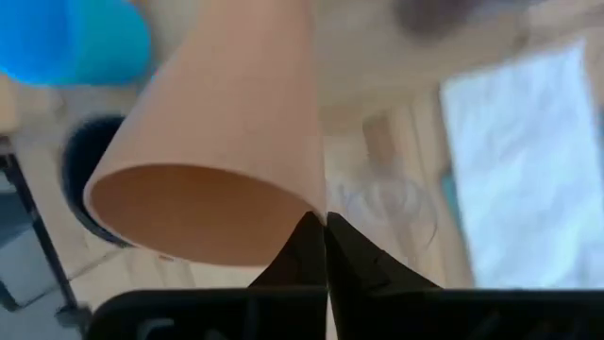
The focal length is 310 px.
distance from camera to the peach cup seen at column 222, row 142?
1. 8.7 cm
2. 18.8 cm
1
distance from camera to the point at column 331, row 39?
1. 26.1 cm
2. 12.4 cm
1
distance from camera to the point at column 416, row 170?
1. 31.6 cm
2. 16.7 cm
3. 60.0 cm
1
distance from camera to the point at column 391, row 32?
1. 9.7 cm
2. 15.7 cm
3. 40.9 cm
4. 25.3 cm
4
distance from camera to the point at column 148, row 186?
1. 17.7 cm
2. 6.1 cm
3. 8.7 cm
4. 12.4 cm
4
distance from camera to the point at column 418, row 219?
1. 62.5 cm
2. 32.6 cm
2
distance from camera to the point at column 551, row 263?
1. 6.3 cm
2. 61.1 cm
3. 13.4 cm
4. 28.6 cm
4
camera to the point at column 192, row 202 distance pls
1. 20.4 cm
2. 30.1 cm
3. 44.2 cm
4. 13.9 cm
4
